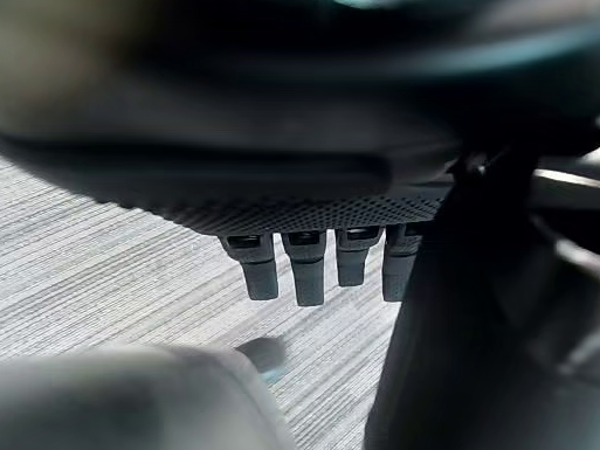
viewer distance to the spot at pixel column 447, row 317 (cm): 5.9
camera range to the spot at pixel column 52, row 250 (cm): 50.8
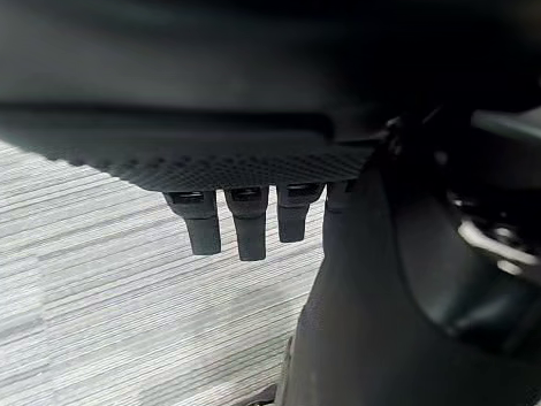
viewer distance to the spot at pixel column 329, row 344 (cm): 7.8
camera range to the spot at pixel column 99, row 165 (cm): 7.7
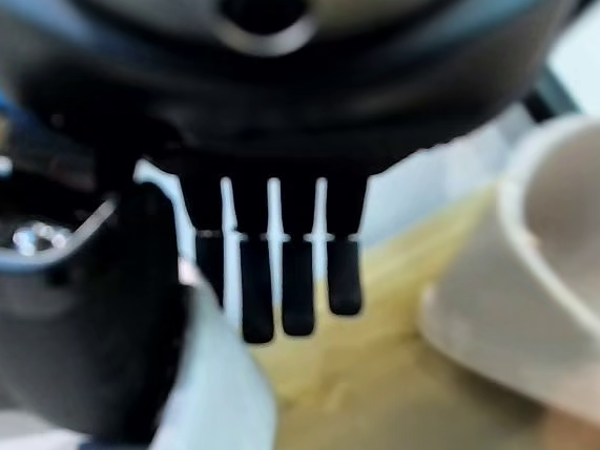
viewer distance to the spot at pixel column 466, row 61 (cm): 4.9
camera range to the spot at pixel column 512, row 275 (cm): 12.1
